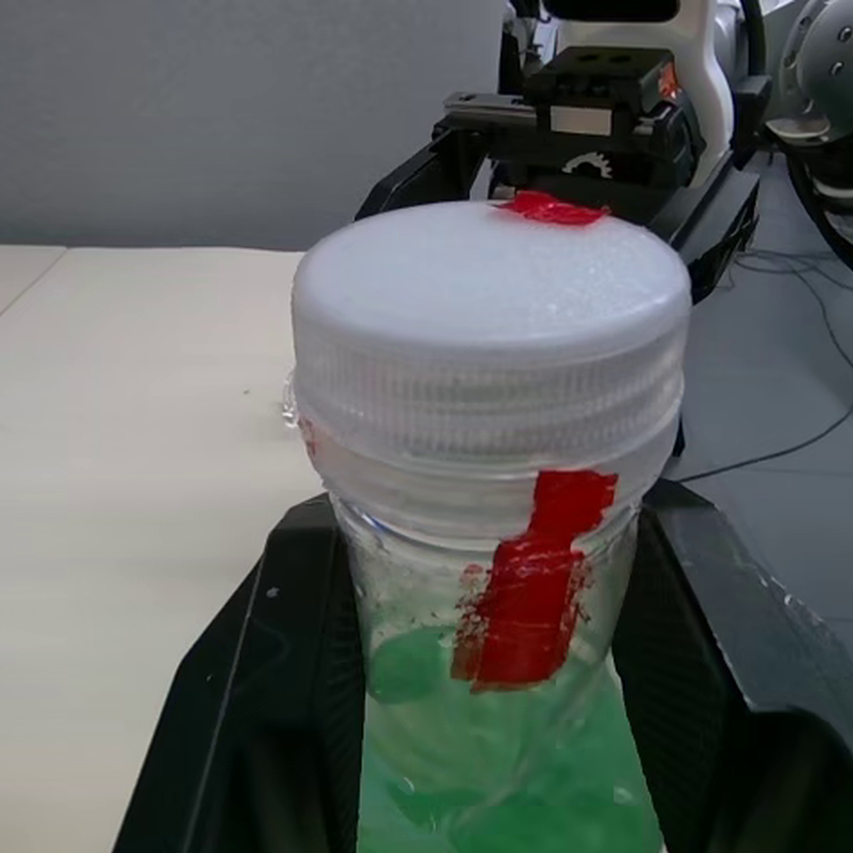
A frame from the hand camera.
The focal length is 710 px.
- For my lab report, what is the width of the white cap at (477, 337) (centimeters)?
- 3.4 cm.
